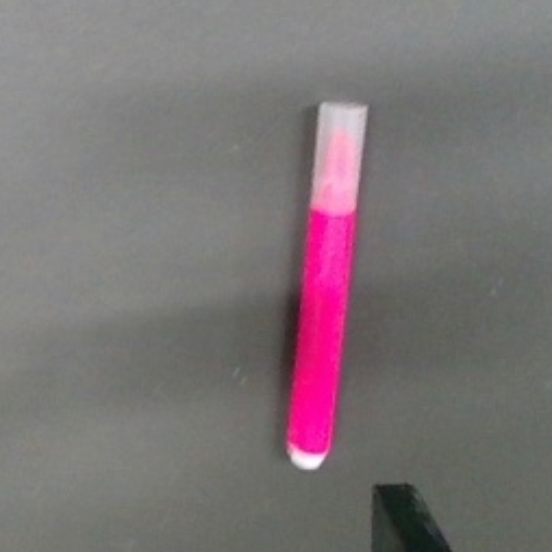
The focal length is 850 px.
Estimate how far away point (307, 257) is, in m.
0.29
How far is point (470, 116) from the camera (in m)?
0.28
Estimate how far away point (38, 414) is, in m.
0.31
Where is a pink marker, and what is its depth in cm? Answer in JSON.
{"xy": [342, 120], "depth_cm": 27.7}
